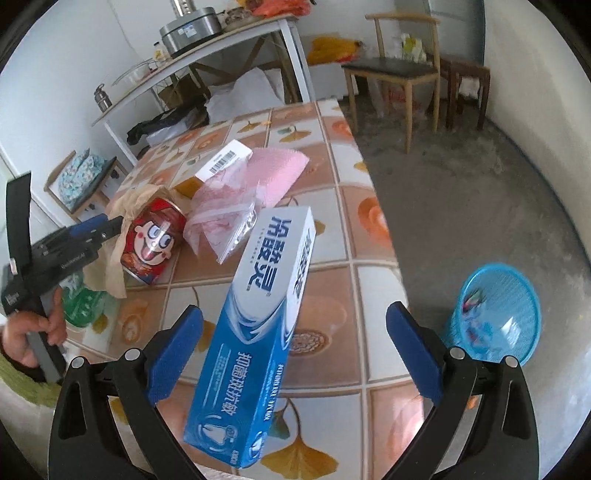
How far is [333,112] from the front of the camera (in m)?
0.370

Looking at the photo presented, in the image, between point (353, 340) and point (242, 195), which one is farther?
point (242, 195)

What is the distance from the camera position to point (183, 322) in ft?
0.299

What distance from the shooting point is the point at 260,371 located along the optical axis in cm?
11.9

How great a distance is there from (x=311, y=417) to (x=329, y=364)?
0.134 feet

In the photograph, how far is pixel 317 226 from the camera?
0.217 meters

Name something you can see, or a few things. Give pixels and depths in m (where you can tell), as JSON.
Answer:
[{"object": "pink foam sheet", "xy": [277, 174], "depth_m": 0.237}, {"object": "blue mesh waste basket", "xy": [495, 310]}, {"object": "blue-and-white toothpaste box", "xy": [259, 325], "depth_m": 0.137}, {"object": "wooden chair", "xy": [399, 70], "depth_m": 0.710}, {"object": "clear pink-striped bag", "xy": [225, 218]}, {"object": "red cartoon can", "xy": [151, 244], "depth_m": 0.205}]

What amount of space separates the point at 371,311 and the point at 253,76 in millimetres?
1539

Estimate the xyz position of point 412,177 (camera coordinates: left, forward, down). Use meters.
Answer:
(-0.521, 0.865, -0.291)

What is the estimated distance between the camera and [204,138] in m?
0.465

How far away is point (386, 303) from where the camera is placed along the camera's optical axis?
16.2 centimetres

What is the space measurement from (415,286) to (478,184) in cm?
62.3

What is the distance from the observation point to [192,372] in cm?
15.9

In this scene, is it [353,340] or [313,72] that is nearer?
[353,340]

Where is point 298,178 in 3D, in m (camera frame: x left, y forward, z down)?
(-0.007, 0.270, -0.080)

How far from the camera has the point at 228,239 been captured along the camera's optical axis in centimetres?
17.9

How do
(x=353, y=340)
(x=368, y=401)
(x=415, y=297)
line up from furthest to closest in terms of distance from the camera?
(x=415, y=297), (x=353, y=340), (x=368, y=401)

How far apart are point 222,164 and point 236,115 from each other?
1.296 meters
